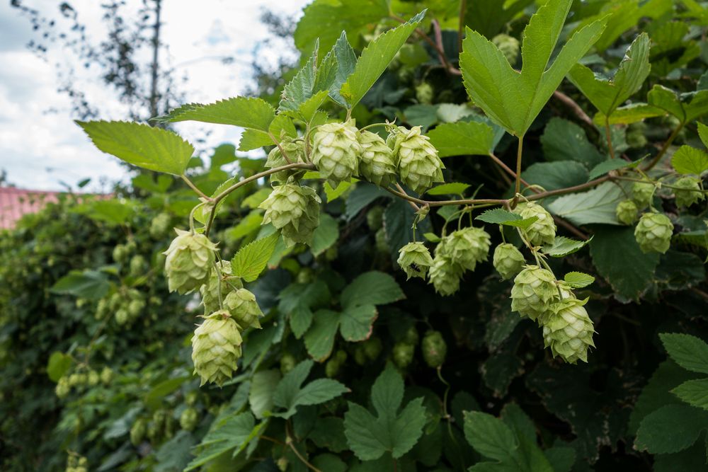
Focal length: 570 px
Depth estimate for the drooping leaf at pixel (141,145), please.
Roughly 31 cm.
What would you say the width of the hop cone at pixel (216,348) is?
Roughly 3 cm.
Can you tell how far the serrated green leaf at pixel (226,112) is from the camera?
Roughly 32 cm.
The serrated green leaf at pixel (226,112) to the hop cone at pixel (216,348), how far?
Roughly 13 cm.
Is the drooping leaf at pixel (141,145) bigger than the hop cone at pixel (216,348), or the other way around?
The drooping leaf.
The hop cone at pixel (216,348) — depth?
Roughly 31 cm.
